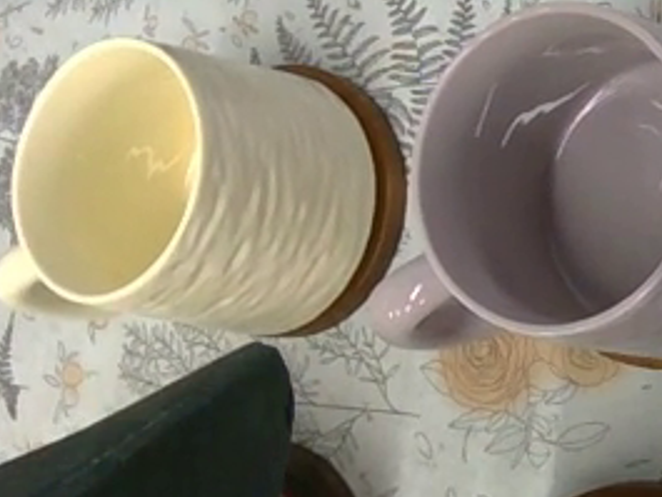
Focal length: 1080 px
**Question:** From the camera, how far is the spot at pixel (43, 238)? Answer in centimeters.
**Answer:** Roughly 40.6cm from the viewpoint.

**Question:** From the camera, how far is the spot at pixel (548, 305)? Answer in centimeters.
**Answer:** Roughly 32.6cm from the viewpoint.

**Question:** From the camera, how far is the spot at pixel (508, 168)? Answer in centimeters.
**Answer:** Roughly 34.4cm from the viewpoint.

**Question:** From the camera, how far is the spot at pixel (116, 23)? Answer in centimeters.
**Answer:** Roughly 53.3cm from the viewpoint.

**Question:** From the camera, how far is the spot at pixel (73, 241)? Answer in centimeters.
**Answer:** Roughly 41.5cm from the viewpoint.

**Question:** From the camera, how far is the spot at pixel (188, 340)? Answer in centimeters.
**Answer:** Roughly 48.8cm from the viewpoint.

